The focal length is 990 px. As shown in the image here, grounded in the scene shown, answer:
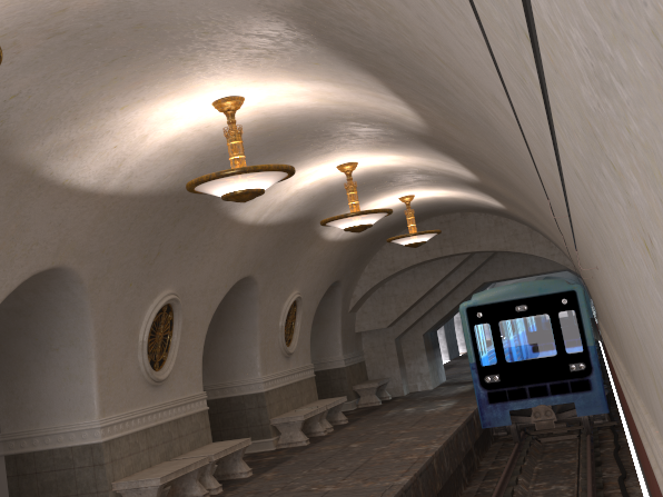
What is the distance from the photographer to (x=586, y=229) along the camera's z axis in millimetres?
2974

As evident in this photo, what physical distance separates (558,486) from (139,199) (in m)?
9.07

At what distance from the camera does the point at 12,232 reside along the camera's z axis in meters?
8.67

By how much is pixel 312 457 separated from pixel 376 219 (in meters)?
3.94

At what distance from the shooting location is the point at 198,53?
24.1ft

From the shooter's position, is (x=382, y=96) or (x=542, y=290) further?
(x=542, y=290)

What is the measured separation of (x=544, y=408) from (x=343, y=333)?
254 inches

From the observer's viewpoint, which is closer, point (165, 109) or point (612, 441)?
point (165, 109)

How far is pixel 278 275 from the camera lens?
17.1m

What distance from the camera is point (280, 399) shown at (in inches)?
699

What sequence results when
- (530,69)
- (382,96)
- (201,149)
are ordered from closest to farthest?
(530,69) → (382,96) → (201,149)

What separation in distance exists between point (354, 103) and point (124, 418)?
4.97m

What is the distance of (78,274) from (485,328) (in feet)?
31.0

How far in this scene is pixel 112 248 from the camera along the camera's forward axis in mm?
10688

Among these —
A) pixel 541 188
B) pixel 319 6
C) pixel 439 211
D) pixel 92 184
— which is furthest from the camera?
pixel 439 211

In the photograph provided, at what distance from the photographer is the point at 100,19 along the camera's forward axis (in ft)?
20.6

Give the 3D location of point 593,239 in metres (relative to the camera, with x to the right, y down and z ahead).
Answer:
(0.74, -0.03, 2.88)

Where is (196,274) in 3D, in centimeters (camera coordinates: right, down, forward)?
(-185, 35, 1342)

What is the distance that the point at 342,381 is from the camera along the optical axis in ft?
74.6

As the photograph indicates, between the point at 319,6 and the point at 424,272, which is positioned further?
the point at 424,272

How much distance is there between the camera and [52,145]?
812 cm

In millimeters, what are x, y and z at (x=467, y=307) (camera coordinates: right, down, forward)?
(2420, 1043, 18043)

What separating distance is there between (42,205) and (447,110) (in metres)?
3.95
